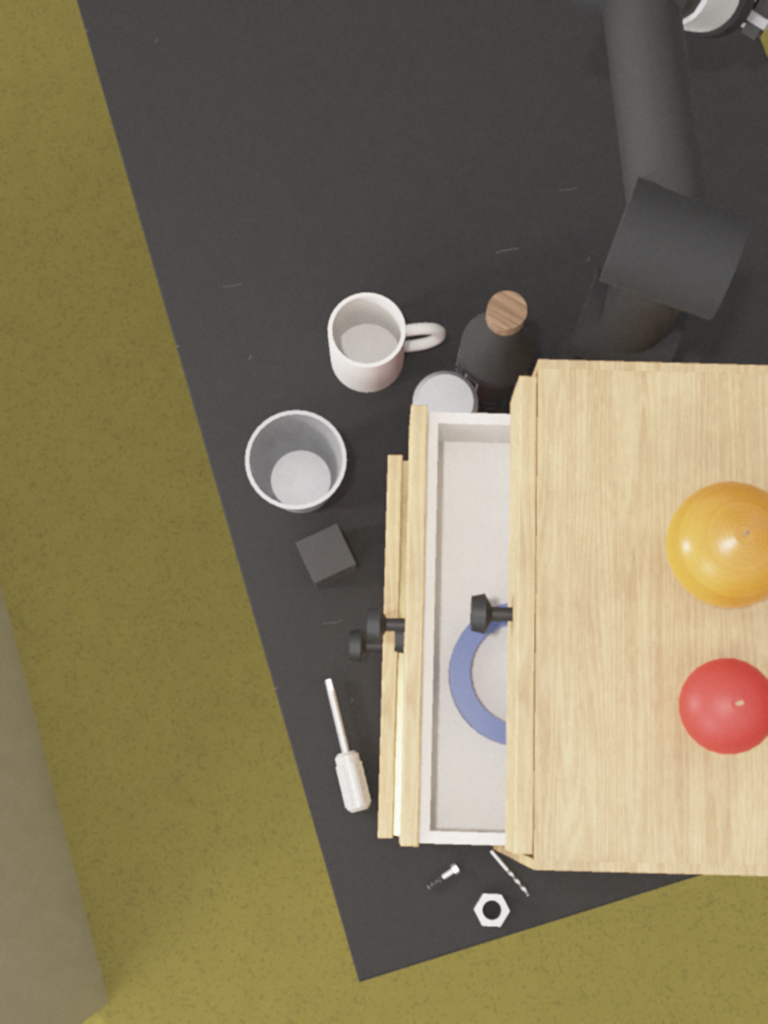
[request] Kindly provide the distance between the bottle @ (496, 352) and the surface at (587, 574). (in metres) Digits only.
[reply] 0.27
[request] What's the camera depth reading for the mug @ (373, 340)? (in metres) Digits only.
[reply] 1.37
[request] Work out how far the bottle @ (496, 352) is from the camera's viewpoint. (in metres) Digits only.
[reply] 1.20
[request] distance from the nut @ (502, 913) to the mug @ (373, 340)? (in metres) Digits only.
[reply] 0.51
